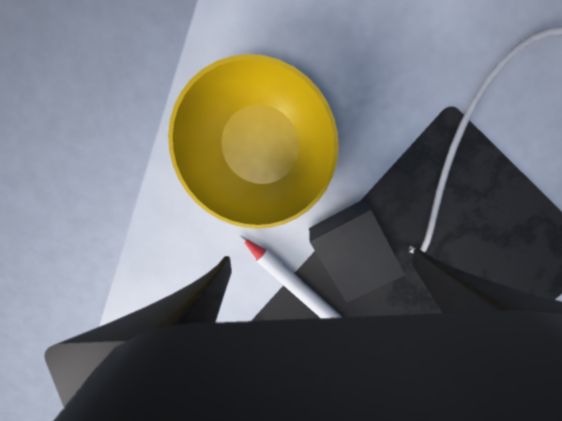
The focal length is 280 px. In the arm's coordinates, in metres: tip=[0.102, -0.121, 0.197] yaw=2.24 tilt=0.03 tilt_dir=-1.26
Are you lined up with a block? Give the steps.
Block: pixel (355, 251)
Going straight down, the gripper lands at: (313, 200)
Error right in the picture ≈ 0.030 m
Error up in the picture ≈ -0.034 m
Picture right, in the arm's axes = (cos(yaw), sin(yaw)) = (cos(2.24), sin(2.24)) = (-0.620, 0.784)
Picture up, in the arm's axes = (-sin(yaw), cos(yaw)) = (-0.784, -0.620)
Move = error right * picture right + error up * picture up = 0.030 * (-0.620, 0.784) + (-0.034) * (-0.784, -0.620) = (0.008, 0.045) m
New position = tip + move = (0.102, -0.121) + (0.008, 0.045) = (0.110, -0.076) m
Distance to move = sqrt(0.008^2 + 0.045^2) = 0.046 m
Lined up (within 0.02 m)? 0.046 >= 0.02, so no
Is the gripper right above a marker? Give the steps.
Marker: pixel (290, 280)
Going straight down, the gripper lands at: (313, 200)
Error right in the picture ≈ -0.023 m
Error up in the picture ≈ -0.069 m
Picture right, in the arm's axes = (cos(yaw), sin(yaw)) = (cos(2.24), sin(2.24)) = (-0.620, 0.784)
Picture up, in the arm's axes = (-sin(yaw), cos(yaw)) = (-0.784, -0.620)
Move = error right * picture right + error up * picture up = -0.023 * (-0.620, 0.784) + (-0.069) * (-0.784, -0.620) = (0.068, 0.025) m
New position = tip + move = (0.102, -0.121) + (0.068, 0.025) = (0.170, -0.096) m
Distance to move = sqrt(0.068^2 + 0.025^2) = 0.072 m
Lined up (within 0.02 m)? 0.072 >= 0.02, so no
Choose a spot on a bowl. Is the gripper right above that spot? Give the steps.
Bowl: pixel (253, 141)
Going straight down, the gripper lands at: (313, 200)
Error right in the picture ≈ -0.047 m
Error up in the picture ≈ 0.051 m
Picture right, in the arm's axes = (cos(yaw), sin(yaw)) = (cos(2.24), sin(2.24)) = (-0.620, 0.784)
Picture up, in the arm's axes = (-sin(yaw), cos(yaw)) = (-0.784, -0.620)
Move = error right * picture right + error up * picture up = -0.047 * (-0.620, 0.784) + 0.051 * (-0.784, -0.620) = (-0.011, -0.068) m
New position = tip + move = (0.102, -0.121) + (-0.011, -0.068) = (0.091, -0.189) m
Distance to move = sqrt((-0.011)^2 + (-0.068)^2) = 0.069 m
Lined up (within 0.02 m)? 0.069 >= 0.02, so no
